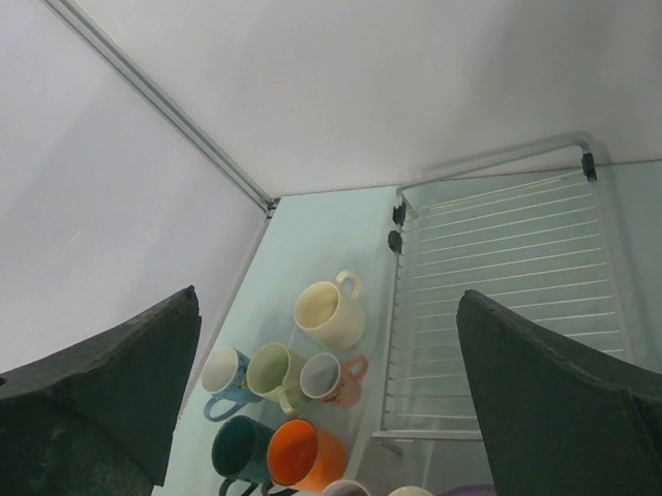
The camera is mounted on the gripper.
### what depth is pixel (601, 209) at
(a) 126 centimeters
(b) 65 centimeters
(b) 65 centimeters

### Camera distance of pixel (119, 376)?
(a) 3 centimeters
(b) 16 centimeters
(c) 9 centimeters
(d) 5 centimeters
(c) 9 centimeters

### Could you estimate how far the rack at (511, 269) is from the camera?
(a) 98 centimeters
(b) 139 centimeters
(c) 68 centimeters
(c) 68 centimeters

### Can you tell how much farther the camera is from pixel (445, 296) than from pixel (13, 412)?
(a) 46 centimeters
(b) 66 centimeters
(c) 94 centimeters
(d) 32 centimeters
(b) 66 centimeters

### Looking at this photo, what's the depth of pixel (146, 188)?
(a) 91 centimeters
(b) 52 centimeters
(a) 91 centimeters

### How far from the rack at (511, 269) is pixel (10, 194)?
(a) 51 centimeters
(b) 81 centimeters
(c) 32 centimeters
(d) 128 centimeters
(b) 81 centimeters

### Is the camera closer to pixel (146, 191) than to pixel (10, 194)?
(a) No
(b) Yes
(a) No

### Tell me how far it is between pixel (445, 296) and pixel (601, 209).
(a) 50 centimeters
(b) 26 centimeters
(b) 26 centimeters

